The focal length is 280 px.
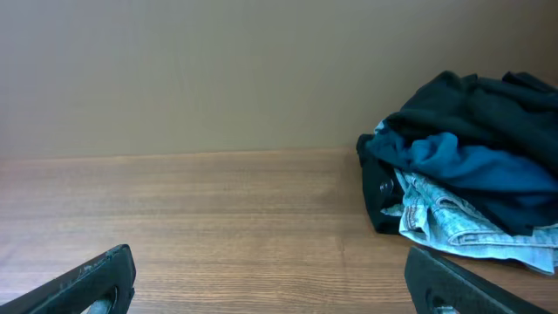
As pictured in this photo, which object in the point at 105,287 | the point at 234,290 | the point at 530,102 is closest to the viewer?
the point at 105,287

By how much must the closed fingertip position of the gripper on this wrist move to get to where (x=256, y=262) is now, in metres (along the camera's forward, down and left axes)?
(0.244, 0.093, 0.023)

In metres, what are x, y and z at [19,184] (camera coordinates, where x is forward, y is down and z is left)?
(0.557, 0.057, 0.511)

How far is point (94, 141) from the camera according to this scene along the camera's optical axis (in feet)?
2.101

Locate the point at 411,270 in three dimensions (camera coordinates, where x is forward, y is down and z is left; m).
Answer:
(0.093, 0.038, -0.045)

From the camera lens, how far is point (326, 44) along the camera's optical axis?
0.531 metres

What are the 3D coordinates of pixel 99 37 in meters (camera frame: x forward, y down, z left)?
(0.537, -0.228, 0.339)

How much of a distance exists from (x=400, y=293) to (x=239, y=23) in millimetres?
491

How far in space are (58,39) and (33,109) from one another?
0.178 m

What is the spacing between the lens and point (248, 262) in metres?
0.339

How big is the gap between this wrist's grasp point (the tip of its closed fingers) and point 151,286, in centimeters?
28.4

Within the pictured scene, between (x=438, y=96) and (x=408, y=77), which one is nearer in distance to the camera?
(x=438, y=96)

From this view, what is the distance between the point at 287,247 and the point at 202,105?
364 mm

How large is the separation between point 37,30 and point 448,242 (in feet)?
2.503

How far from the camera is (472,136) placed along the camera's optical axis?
0.329 meters

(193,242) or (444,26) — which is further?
(444,26)

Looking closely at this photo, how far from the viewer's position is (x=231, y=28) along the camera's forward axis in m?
0.524

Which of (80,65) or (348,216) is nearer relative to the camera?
(348,216)

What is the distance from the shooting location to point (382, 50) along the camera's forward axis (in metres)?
0.532

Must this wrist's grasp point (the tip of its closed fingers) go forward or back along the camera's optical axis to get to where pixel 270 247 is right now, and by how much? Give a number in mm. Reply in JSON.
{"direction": "forward", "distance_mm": 265}

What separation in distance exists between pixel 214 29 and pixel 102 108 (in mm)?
302

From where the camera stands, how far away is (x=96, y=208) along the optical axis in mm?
463

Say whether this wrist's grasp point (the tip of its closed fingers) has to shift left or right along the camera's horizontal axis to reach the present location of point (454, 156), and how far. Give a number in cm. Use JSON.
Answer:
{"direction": "right", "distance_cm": 19.9}

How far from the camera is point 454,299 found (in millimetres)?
72

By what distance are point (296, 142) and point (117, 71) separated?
39.7 cm

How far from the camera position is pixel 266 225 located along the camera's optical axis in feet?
1.312

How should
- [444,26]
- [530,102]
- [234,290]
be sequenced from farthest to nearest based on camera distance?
[444,26] > [530,102] > [234,290]
